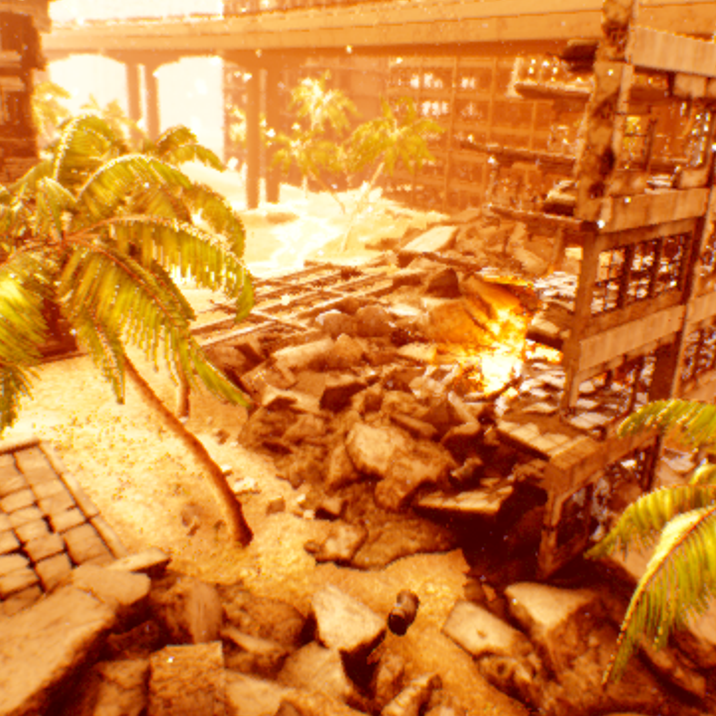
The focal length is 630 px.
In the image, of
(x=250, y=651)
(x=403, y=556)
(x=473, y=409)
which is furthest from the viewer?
(x=473, y=409)

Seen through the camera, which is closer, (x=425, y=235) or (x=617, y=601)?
(x=617, y=601)

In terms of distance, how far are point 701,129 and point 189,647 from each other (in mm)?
15567

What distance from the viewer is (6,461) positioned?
68.4ft

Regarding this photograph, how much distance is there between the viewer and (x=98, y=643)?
12.0 metres

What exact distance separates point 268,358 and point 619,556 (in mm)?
18201

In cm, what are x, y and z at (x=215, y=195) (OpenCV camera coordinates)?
(-516, -601, 2265)

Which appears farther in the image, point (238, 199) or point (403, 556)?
point (238, 199)

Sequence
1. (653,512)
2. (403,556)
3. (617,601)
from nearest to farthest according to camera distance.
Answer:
1. (653,512)
2. (617,601)
3. (403,556)

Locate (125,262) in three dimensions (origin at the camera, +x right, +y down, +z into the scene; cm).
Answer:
(-510, -218, 1398)

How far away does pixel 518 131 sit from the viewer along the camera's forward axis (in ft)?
186

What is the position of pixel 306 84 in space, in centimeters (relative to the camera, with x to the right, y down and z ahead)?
(-619, -3344, 7371)

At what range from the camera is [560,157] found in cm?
2919

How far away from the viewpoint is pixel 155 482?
2042 cm

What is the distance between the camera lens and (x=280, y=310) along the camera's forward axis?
3613 centimetres

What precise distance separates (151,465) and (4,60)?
55.0 ft

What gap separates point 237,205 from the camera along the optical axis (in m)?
74.5

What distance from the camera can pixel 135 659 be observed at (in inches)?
471

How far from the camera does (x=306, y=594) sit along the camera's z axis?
16.3 m

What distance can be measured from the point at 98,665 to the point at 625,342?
12383 millimetres

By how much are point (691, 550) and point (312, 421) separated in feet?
50.3

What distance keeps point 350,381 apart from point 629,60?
14870 millimetres
